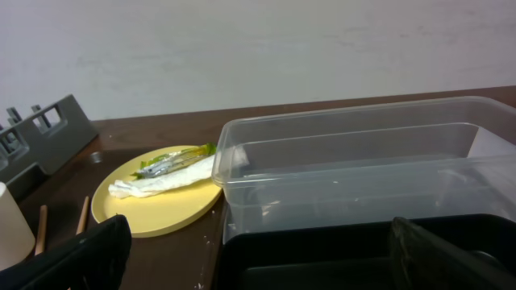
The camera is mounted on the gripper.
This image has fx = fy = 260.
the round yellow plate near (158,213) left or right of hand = left
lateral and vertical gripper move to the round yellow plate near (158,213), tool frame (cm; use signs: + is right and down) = [-13, 15]
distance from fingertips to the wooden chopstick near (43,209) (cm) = 41
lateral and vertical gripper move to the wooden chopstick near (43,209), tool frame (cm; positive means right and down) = [-30, 17]
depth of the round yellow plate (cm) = 34
